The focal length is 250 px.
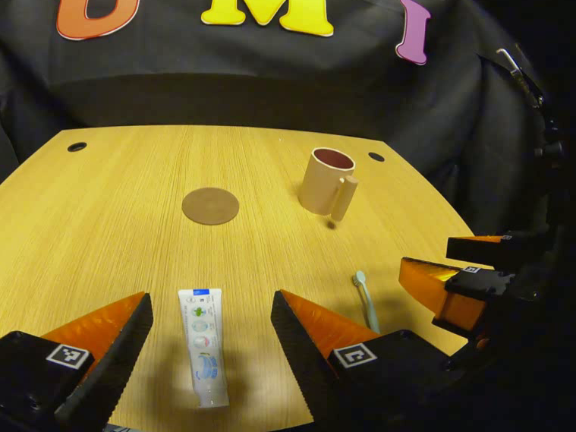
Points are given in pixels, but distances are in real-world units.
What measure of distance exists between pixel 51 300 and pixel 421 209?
638mm

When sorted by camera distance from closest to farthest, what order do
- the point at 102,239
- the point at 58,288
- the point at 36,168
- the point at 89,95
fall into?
the point at 58,288 → the point at 102,239 → the point at 36,168 → the point at 89,95

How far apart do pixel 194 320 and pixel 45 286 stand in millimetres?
176

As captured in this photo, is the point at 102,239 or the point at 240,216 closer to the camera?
the point at 102,239

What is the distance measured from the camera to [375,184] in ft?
1.636

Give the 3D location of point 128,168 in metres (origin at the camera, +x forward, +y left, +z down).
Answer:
(0.342, 0.273, -0.094)

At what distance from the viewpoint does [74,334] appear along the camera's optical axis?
0.063 meters

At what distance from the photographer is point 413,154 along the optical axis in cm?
90.1

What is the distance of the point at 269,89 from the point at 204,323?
0.602m

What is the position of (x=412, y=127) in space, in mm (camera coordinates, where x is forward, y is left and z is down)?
(790, -513, -360)

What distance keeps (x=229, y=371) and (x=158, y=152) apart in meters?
0.437

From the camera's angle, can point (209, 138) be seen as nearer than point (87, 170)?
No

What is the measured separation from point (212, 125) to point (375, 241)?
0.499 m

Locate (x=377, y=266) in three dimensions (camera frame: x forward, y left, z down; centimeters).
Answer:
(31.8, -13.0, 7.9)

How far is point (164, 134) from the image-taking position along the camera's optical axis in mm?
468

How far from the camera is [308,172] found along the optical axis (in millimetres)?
351

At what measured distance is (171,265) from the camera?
236mm

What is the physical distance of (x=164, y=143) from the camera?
1.416 feet

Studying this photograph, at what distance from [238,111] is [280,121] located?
0.409ft

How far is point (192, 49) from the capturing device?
1.357 ft

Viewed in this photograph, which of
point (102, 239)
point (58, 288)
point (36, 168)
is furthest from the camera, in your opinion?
point (36, 168)

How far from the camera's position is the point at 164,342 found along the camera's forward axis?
0.171 meters

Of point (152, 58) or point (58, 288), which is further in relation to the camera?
point (152, 58)
